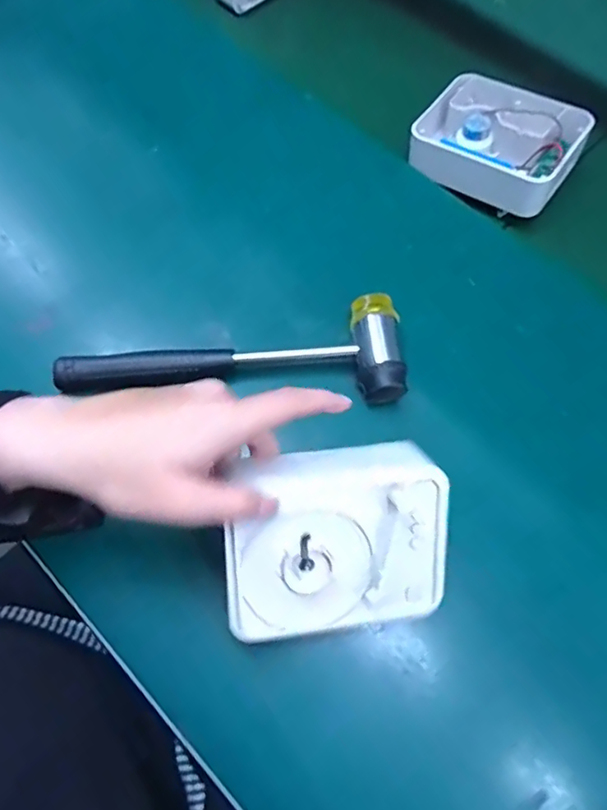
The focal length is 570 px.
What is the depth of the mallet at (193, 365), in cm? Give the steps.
Edge pixels: (59, 390), (400, 319)
Physical size ≈ 25.6 cm
Size in pixels = √((400 − 59)² + (390 − 319)²) = 348 px
Depth = focal length × physical size ÷ size in pixels = 570 × 25.6 ÷ 348 = 41.9 cm
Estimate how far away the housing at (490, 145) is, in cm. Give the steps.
Edge pixels: (427, 108), (569, 173)
Physical size ≈ 13.7 cm
Size in pixels = √((569 − 427)² + (173 − 108)²) = 156 px
Depth = focal length × physical size ÷ size in pixels = 570 × 13.7 ÷ 156 = 50.1 cm
